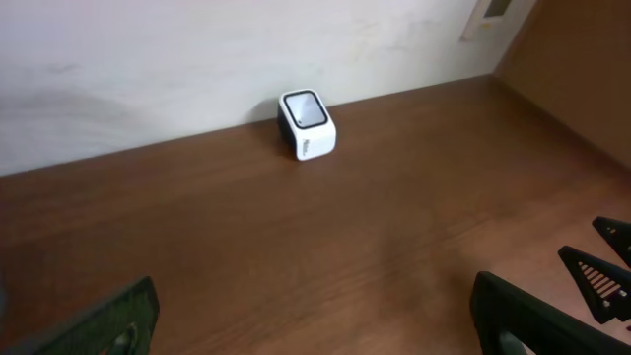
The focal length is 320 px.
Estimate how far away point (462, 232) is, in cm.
58.6
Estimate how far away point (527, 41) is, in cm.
90.5
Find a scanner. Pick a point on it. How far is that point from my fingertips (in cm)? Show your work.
Where the fingertips would meet: at (313, 291), depth ~ 9.5 cm
Scanner: at (308, 124), depth ~ 62.0 cm
Forward = object depth - fingertip depth = 62.0 - 9.5 = 52.5 cm
Right of the fingertips ~ -1.6 cm
Down from the fingertips ~ -13.7 cm
Straight-line distance = sqrt(forward**2 + right**2 + down**2) = sqrt(52.5**2 + (-1.6)**2 + (-13.7)**2) = 54.3 cm
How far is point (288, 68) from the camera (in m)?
0.65
